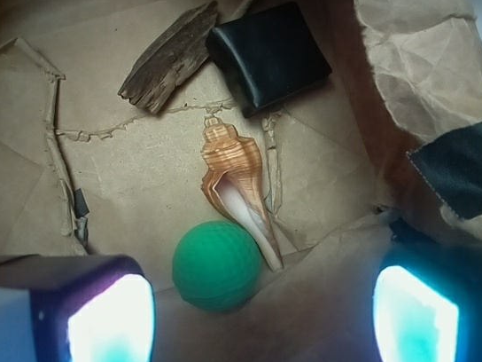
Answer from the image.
Query: Ignore everything else; how wide is the green ball?
Result: roughly 3.8 cm
Query: distance from camera to the orange-tan seashell?
Result: roughly 13.5 cm
